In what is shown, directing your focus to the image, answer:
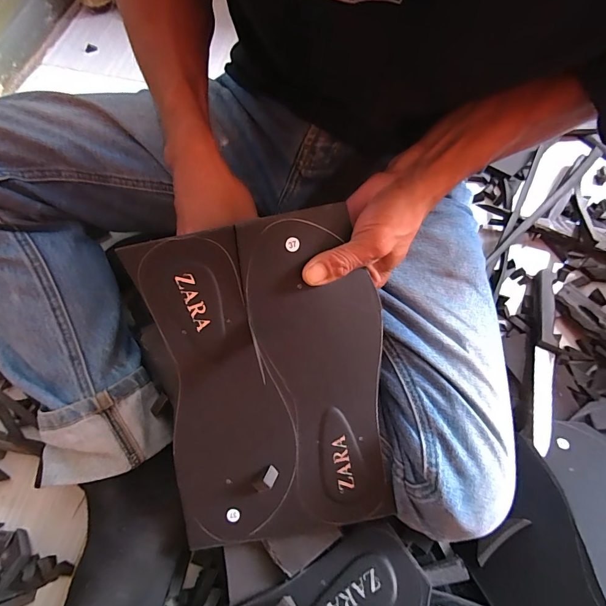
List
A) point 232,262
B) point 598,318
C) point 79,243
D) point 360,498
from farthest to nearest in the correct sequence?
1. point 598,318
2. point 79,243
3. point 360,498
4. point 232,262

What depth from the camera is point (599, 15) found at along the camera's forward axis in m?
0.211

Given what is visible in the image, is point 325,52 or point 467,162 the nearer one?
point 467,162

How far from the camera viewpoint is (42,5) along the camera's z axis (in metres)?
0.627

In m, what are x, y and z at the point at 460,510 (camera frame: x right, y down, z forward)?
(0.116, 0.152, 0.261)

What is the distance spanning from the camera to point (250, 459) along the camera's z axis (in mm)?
296

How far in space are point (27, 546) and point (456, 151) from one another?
1.734 ft

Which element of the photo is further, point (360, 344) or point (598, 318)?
point (598, 318)

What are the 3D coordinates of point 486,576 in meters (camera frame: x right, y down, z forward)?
(0.153, 0.229, 0.299)

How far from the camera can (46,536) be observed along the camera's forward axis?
362mm

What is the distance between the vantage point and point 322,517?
299mm

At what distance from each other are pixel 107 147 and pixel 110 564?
0.374m

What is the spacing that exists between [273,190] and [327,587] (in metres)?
0.363

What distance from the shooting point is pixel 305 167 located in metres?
0.355

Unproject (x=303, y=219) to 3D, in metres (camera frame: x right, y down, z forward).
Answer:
(0.000, -0.062, 0.262)

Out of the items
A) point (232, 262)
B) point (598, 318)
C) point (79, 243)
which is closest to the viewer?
point (232, 262)

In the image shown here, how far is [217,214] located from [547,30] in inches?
10.57

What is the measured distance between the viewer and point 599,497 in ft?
1.020

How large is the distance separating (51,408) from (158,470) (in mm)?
111

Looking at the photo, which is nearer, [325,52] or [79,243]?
[325,52]

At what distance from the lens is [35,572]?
1.123 feet

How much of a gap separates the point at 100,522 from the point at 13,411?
17.8 cm

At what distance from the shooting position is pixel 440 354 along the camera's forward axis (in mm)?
303
